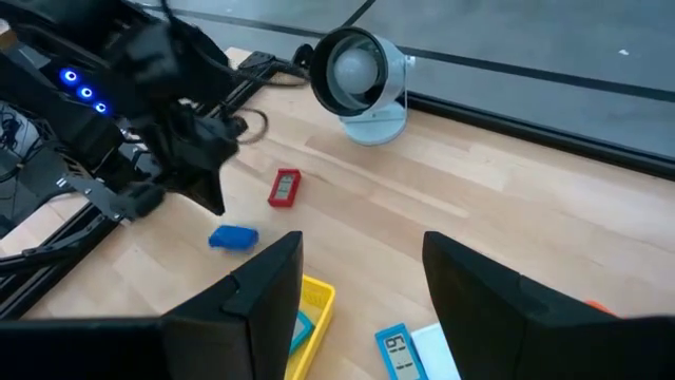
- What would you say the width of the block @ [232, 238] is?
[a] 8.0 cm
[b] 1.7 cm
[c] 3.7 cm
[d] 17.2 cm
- c
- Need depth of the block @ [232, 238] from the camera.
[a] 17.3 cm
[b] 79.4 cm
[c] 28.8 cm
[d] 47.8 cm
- d
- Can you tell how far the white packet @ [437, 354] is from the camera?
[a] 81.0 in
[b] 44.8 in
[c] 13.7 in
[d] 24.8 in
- c
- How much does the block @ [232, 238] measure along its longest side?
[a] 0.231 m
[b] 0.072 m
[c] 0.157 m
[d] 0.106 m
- b
